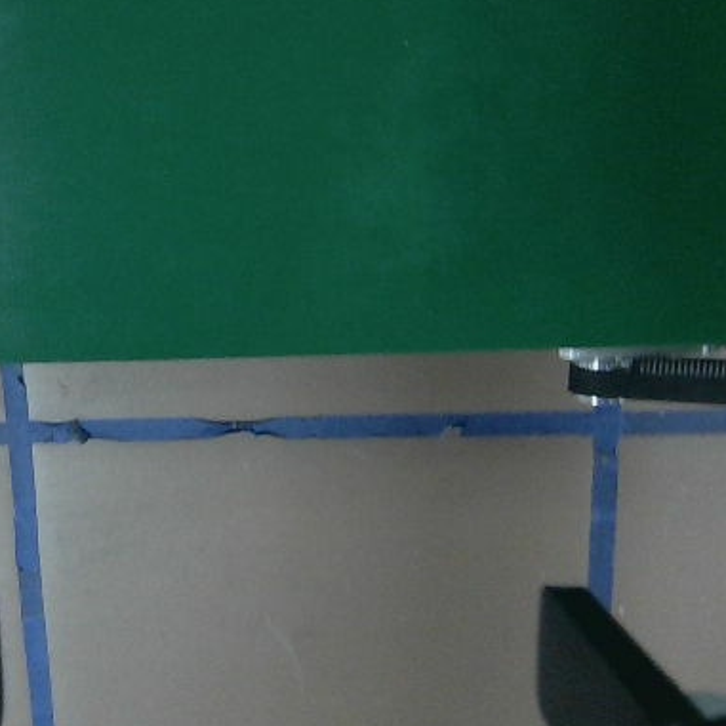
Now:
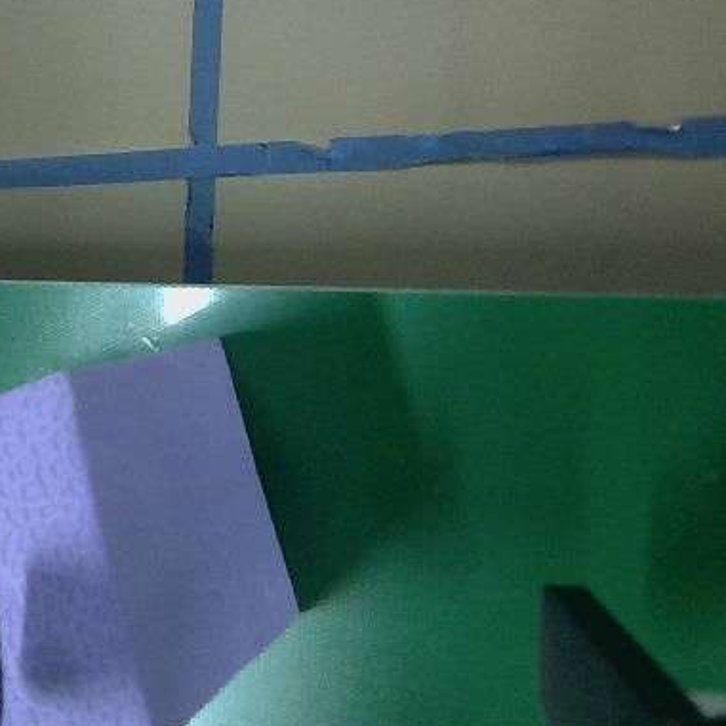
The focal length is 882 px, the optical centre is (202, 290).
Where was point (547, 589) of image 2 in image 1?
on the gripper
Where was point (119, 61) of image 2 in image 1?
out of view
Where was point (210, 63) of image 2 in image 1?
out of view
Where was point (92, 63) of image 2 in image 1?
out of view
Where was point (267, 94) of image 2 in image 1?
out of view
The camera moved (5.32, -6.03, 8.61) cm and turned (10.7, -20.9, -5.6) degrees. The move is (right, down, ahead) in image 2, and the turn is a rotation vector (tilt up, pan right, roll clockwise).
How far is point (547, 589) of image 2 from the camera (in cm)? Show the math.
Same point in image 1: it moves with the camera, so can't triangulate
Depth ≈ 14.3 cm
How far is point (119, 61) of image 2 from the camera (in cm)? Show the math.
Same point in image 1: out of view, so can't triangulate
Depth ≈ 29.3 cm
